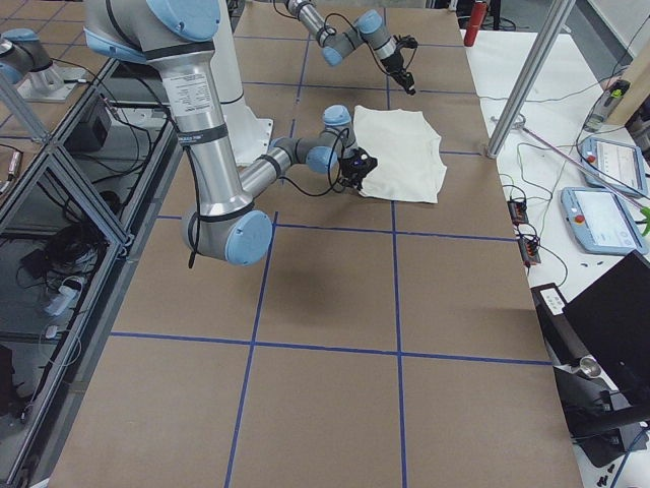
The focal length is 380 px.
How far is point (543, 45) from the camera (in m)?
1.074
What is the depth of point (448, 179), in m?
1.386
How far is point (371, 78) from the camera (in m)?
1.766
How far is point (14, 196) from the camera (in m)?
1.406
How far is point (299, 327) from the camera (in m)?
1.054
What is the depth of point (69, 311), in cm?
185.6
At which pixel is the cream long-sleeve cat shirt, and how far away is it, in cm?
(406, 150), 146.2 cm
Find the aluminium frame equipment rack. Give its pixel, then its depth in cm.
(80, 204), 181.8 cm
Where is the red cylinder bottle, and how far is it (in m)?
(477, 16), 1.985 m
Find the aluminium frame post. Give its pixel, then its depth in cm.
(556, 18), 101.7 cm
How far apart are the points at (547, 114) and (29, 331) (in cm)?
268.7
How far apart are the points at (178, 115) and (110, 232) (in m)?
1.657
